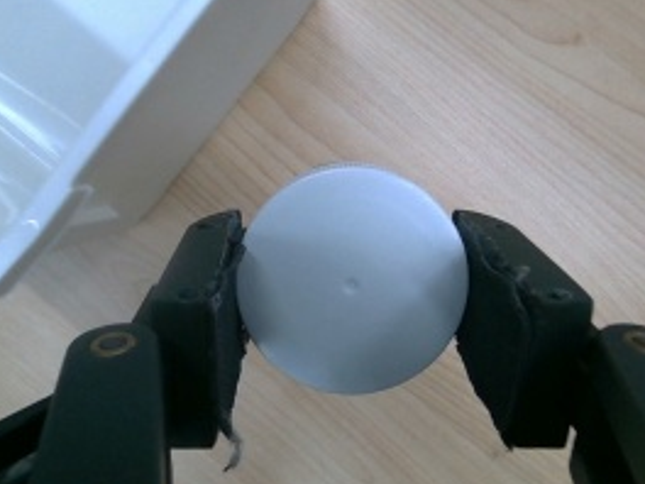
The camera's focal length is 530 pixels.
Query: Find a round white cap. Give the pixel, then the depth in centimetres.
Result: (350, 282), 9.3 cm
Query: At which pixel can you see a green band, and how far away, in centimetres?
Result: This photo doesn't show any green band.
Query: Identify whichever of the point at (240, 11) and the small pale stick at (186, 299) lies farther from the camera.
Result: I can't see the small pale stick here.
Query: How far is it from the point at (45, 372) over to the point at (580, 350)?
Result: 26.5 cm
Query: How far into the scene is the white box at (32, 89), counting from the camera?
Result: 25.0 cm
